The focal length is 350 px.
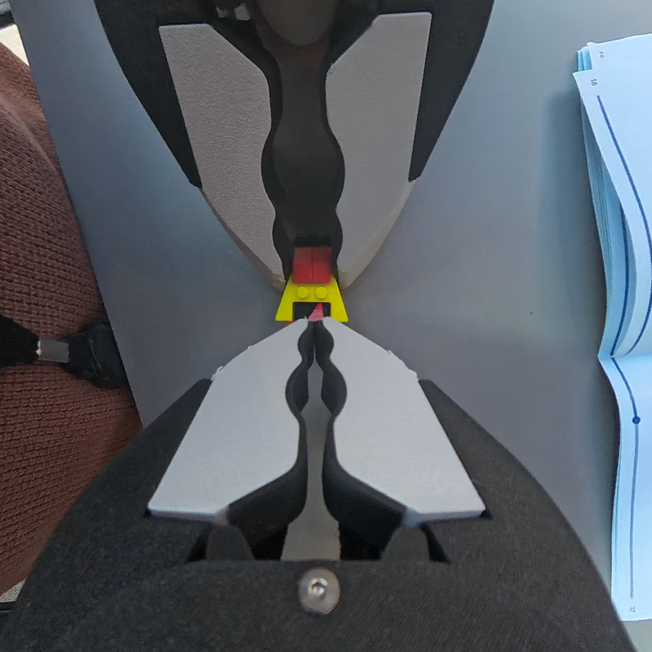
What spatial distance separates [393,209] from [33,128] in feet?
0.576

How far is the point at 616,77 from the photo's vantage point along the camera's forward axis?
15.3cm

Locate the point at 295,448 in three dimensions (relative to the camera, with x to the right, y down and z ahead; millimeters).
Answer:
(-7, 27, 73)

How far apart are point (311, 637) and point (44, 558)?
1.76 inches

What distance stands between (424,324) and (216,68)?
0.122m

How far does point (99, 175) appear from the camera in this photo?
0.169m

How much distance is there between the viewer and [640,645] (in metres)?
0.164

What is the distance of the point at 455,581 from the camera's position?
48 mm

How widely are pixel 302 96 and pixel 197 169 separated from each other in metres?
0.080

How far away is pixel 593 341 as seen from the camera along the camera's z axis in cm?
16.3

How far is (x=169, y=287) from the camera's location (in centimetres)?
16.9

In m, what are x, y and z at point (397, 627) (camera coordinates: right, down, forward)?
(0.009, 0.040, 0.043)

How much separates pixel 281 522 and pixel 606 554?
18.5cm

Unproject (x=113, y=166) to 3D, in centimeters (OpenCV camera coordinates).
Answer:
(-10.1, -7.4, 16.8)

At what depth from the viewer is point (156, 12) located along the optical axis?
89mm

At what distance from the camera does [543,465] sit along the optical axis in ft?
0.539

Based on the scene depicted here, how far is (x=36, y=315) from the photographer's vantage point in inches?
5.24

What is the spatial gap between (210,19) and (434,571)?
0.129 metres
